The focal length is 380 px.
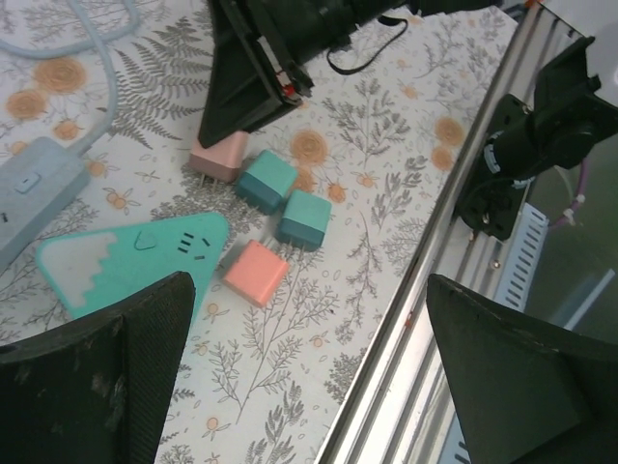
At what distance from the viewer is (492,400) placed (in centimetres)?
9.4

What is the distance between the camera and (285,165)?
0.349 m

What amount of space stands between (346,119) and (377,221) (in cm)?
12.0

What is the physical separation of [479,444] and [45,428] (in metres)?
0.103

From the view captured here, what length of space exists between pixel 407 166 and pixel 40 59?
1.220 ft

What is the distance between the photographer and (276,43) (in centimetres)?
26.3

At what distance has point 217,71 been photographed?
0.294 meters

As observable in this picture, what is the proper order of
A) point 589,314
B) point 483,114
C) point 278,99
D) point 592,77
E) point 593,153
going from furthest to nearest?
point 593,153
point 483,114
point 589,314
point 592,77
point 278,99

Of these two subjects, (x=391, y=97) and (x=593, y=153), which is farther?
(x=593, y=153)

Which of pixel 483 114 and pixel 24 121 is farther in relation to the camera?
pixel 483 114

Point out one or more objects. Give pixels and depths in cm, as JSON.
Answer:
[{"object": "floral tabletop", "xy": [367, 193], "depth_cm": 39.4}, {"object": "teal triangular plastic power strip", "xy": [135, 259], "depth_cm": 27.8}]

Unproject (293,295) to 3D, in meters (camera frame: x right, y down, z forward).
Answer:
(-0.011, 0.056, 0.342)

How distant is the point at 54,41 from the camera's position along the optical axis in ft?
1.148

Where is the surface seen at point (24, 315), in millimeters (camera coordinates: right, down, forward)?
(-211, 62, 282)

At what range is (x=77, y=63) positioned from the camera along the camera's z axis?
13.77 inches

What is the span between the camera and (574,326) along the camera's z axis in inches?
16.47

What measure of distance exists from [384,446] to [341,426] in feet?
0.142

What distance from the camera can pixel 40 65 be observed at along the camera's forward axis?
33.9cm
